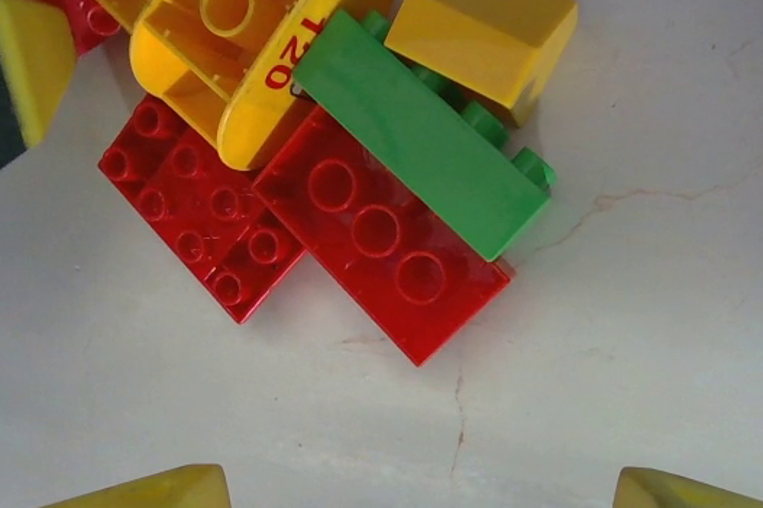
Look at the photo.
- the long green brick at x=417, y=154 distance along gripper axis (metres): 0.06
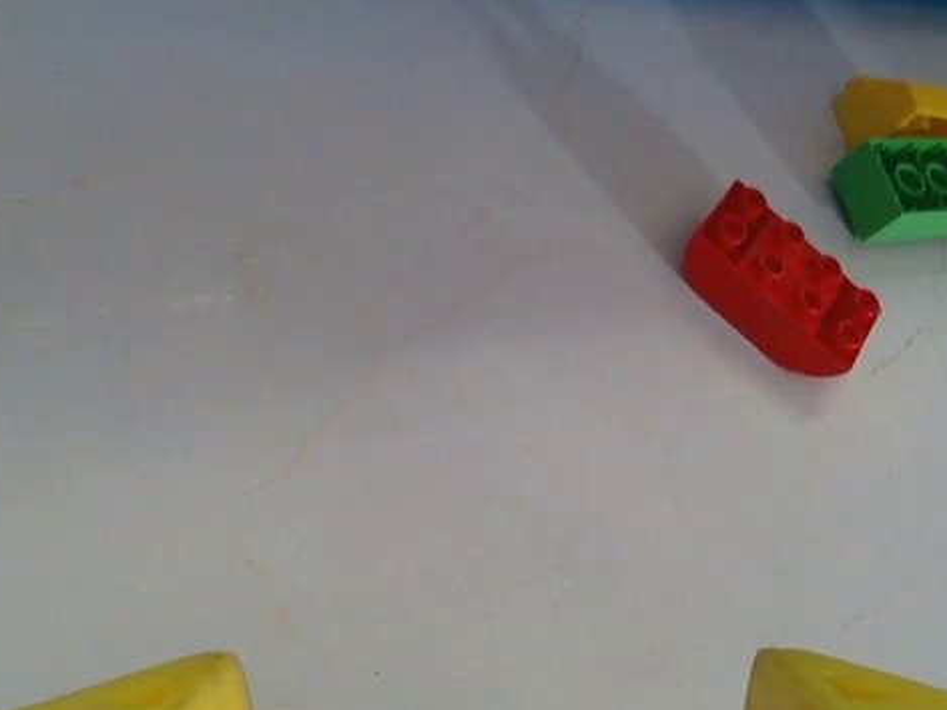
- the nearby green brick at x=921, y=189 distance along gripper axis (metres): 0.21
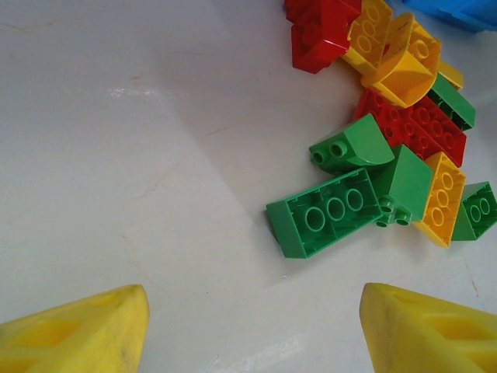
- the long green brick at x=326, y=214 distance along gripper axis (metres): 0.07
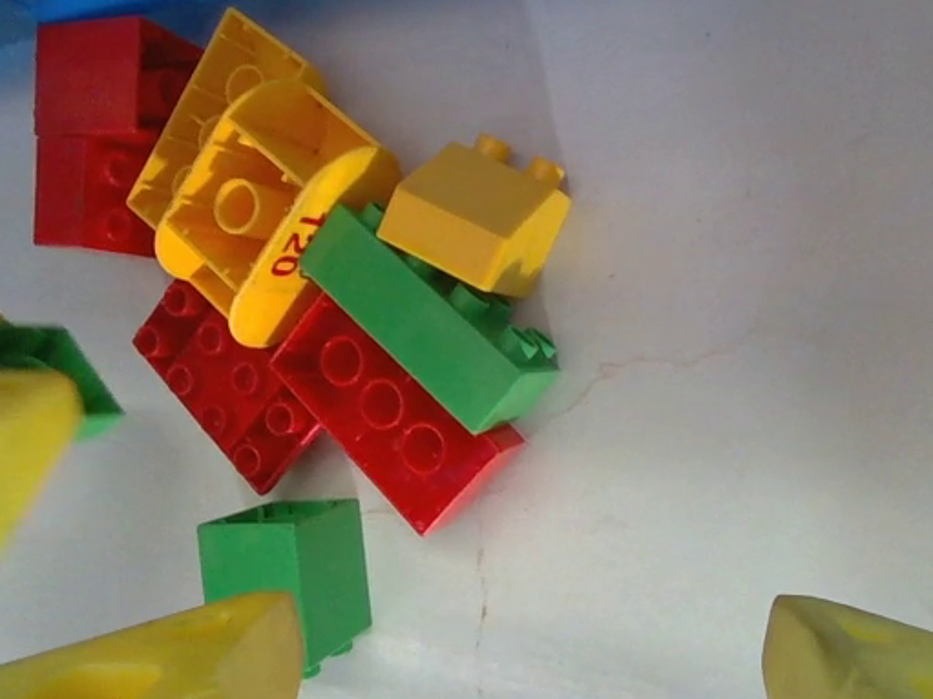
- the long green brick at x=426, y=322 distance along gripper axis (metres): 0.09
